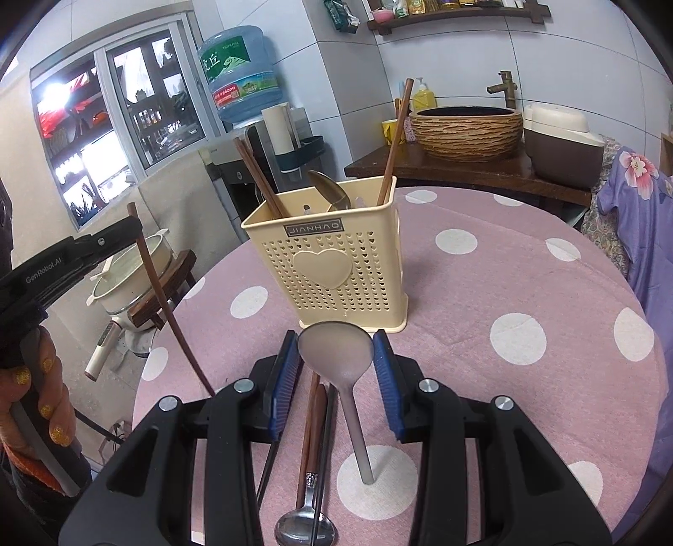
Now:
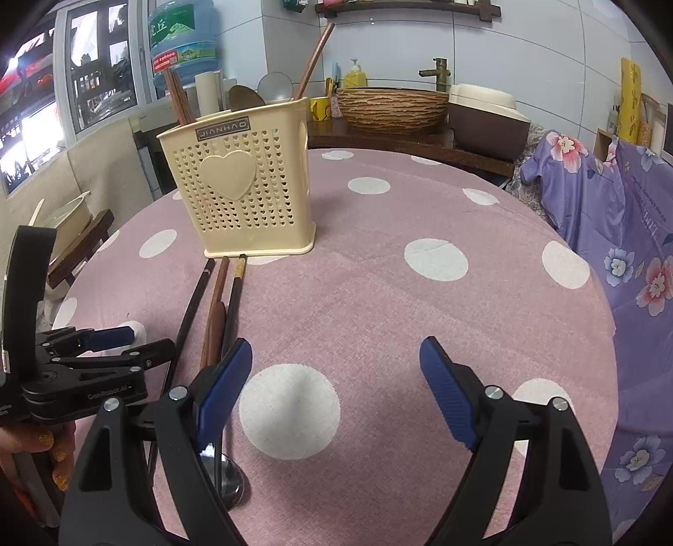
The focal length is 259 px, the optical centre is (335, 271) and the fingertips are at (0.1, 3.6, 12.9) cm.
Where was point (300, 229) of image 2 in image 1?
[396, 313]
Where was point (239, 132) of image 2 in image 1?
[332, 233]
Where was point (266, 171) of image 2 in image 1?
[362, 268]
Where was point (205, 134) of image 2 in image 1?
[295, 231]
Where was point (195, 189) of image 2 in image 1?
[289, 276]
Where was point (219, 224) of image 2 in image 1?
[315, 304]
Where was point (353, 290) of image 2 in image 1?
[442, 376]
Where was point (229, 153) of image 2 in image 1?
[323, 250]
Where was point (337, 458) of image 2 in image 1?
[409, 520]
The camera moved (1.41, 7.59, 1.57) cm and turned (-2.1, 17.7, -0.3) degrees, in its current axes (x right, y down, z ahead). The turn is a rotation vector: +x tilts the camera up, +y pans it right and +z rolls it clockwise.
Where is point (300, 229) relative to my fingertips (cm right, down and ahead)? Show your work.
Match in image 1: (396, 313)
Lens distortion: small
Without the rotation = (396, 313) rotated by (2.1, -17.7, 0.3) degrees = (315, 302)
Shift in y = 302 − 229 = 73 px
Pixels from centre = 302 − 271 = 31 px
Depth = (focal length × move down − pixels from centre × move ahead) / shift = (259 × 7.59 − 31 × 1.57) / 73 = (1965.81 − 48.67) / 73 = 1917.14 / 73 = 26.3 cm
Right of the camera = (x − centre x) × depth / focal length = (300 − 335) × 26.3 / 259 = -3.6 cm
Down from the camera = (y − centre y) × depth / focal length = (229 − 271) × 26.3 / 259 = -4.3 cm
Offset = (right, down, depth) − fingertips = (-3.6, -4.3, 26.3) − (0.1, 3.6, 12.9) = (-3.7, -7.9, 13.4) cm
Between the fingers? no
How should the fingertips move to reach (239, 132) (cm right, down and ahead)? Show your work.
Match in image 1: (332, 233)
Lens distortion: too large to triangulate
Estimated depth ≈ 18.2 cm
Right of the camera ≈ -8.0 cm
Down from the camera ≈ -11.6 cm
Offset = (right, down, depth) − fingertips = (-8.0, -11.6, 18.2) − (0.1, 3.6, 12.9) = (-8.1, -15.2, 5.3) cm
Between the fingers? no
